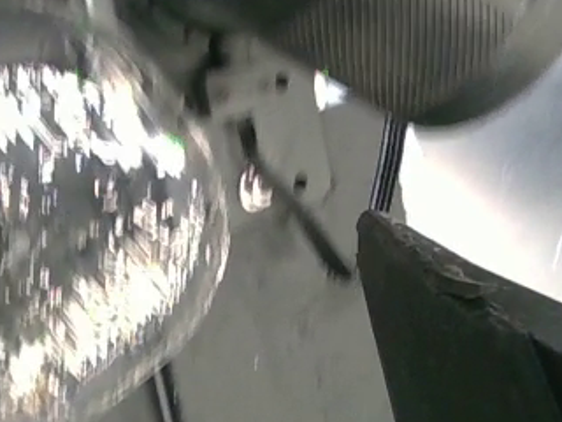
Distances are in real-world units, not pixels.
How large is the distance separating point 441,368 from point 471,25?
64mm

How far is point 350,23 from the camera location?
5.16 inches

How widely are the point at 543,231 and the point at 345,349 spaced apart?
0.125 m

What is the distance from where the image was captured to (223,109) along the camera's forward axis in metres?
0.248

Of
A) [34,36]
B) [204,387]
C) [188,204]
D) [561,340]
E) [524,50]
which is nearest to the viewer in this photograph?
[561,340]

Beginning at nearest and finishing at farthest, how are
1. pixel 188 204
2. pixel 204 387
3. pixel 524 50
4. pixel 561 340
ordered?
pixel 561 340 < pixel 524 50 < pixel 188 204 < pixel 204 387

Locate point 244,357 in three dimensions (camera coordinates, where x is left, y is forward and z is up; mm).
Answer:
(15, 278, -57)

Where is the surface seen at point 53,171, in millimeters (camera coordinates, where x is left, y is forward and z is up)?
(78, 228, 13)

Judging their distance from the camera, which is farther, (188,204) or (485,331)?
(188,204)

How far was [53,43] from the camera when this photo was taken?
0.724 ft

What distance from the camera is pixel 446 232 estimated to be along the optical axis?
324mm

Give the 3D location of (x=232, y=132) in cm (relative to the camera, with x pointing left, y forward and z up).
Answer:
(1.8, 25.6, 2.9)

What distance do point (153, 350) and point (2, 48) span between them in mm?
121

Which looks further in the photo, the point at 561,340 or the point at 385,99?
the point at 385,99

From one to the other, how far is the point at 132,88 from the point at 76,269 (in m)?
0.067

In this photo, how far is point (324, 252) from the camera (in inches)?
11.30

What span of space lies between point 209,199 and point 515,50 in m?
0.139

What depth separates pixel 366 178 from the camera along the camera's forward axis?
11.49 inches

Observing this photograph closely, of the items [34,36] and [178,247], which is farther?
[178,247]

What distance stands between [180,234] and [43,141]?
0.196 feet

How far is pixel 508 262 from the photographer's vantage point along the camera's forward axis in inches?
13.61

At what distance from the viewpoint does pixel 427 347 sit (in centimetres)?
11.8

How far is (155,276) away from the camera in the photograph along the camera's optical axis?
24.9cm
